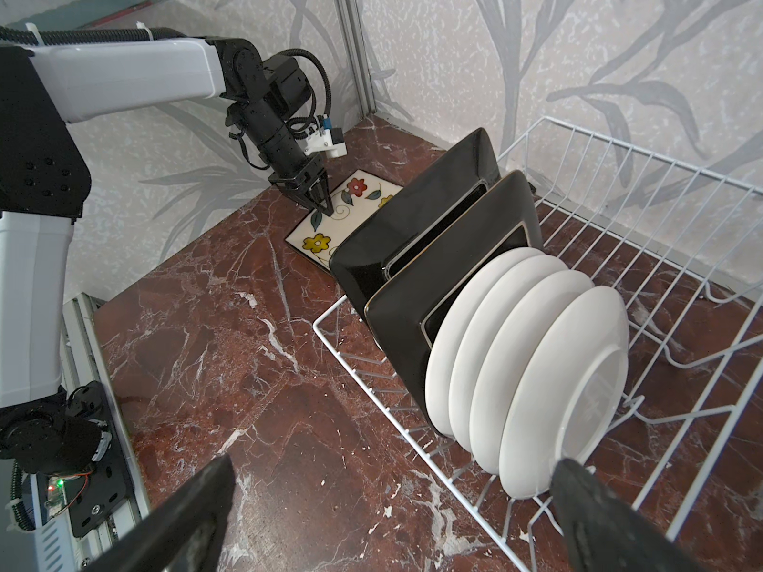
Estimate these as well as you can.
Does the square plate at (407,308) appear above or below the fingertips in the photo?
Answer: above
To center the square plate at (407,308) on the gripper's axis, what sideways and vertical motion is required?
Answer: right 0.018 meters, then down 0.042 meters
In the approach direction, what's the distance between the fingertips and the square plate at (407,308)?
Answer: about 0.162 meters
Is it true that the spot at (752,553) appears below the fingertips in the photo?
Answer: yes
